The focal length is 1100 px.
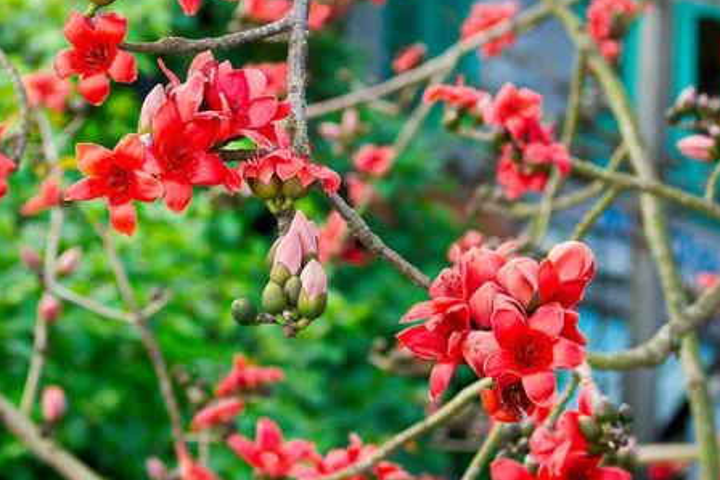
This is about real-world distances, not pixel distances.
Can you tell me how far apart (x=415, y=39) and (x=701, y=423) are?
5.29m

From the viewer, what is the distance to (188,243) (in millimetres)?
3114

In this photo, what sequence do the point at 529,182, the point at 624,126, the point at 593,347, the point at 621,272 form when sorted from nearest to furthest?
the point at 529,182 < the point at 624,126 < the point at 593,347 < the point at 621,272

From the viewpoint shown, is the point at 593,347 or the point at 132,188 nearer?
the point at 132,188

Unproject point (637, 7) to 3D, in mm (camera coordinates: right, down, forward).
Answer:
(581, -489, 2312)

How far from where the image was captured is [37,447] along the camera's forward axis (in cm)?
173

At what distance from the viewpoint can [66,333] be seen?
2640mm

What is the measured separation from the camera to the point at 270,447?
4.33 ft

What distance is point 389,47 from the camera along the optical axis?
21.4 feet

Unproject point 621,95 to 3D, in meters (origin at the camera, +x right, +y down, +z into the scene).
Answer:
(0.42, -0.23, 1.78)

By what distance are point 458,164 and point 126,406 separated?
3.47 m

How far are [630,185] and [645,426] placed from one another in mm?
4888

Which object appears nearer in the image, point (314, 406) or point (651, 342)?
point (651, 342)

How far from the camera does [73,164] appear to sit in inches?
63.4

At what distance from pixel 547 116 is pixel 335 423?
117cm

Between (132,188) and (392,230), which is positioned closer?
(132,188)

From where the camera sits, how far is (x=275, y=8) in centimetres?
246

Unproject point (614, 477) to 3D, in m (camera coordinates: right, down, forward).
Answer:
(0.22, 0.21, 0.98)

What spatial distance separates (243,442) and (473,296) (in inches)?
26.1

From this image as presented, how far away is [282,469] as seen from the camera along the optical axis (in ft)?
4.27

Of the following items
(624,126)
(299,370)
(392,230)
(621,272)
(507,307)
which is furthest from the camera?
(621,272)

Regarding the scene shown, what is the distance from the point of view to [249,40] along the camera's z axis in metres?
0.75

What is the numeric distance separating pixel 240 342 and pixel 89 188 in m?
2.45
